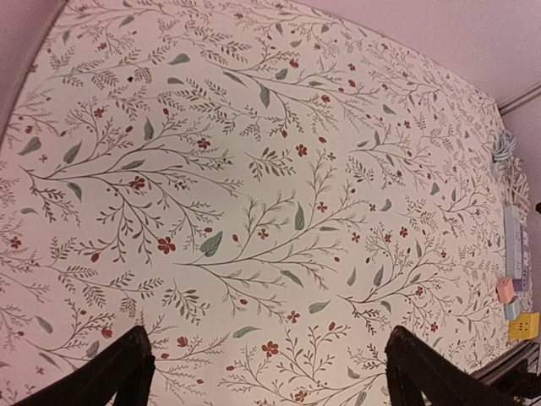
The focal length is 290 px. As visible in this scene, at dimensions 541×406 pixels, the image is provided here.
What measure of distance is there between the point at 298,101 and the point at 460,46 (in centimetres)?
48.4

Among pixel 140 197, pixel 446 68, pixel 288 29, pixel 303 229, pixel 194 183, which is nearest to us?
pixel 140 197

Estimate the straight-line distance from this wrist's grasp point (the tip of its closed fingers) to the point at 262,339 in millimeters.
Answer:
230

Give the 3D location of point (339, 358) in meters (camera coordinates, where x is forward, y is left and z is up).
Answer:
(0.318, -0.090, -0.201)

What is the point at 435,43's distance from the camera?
52.4cm

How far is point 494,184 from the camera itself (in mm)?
541

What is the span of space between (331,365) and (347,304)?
0.08 metres

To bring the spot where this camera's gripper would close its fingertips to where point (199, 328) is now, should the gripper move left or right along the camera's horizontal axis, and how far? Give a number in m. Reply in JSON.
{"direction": "left", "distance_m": 0.073}

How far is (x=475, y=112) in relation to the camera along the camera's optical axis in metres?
0.59

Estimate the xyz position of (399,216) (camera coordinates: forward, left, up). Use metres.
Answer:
(0.404, -0.199, -0.027)

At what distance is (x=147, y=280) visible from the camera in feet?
0.90

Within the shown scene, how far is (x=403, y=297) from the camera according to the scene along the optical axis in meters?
0.37

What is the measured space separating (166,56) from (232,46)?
0.329ft

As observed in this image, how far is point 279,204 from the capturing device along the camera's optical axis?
0.34 m

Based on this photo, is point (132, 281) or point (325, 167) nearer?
point (132, 281)

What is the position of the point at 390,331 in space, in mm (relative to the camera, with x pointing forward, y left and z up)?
(351, -173, -186)

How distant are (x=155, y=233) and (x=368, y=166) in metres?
0.31

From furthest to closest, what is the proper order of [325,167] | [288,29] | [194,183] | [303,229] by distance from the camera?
1. [288,29]
2. [325,167]
3. [303,229]
4. [194,183]

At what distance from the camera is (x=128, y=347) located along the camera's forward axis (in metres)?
0.08

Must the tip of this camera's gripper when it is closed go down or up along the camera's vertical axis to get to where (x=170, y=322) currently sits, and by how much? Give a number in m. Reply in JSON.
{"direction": "down", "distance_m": 0.077}

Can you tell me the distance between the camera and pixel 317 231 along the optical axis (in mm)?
353

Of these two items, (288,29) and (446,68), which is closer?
(288,29)

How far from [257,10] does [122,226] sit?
405 mm

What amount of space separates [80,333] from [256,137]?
309 millimetres

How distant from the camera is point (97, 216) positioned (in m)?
0.27

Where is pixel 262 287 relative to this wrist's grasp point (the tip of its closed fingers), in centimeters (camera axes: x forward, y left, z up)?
(22.0, 0.6, -4.7)

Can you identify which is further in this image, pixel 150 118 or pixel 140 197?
pixel 150 118
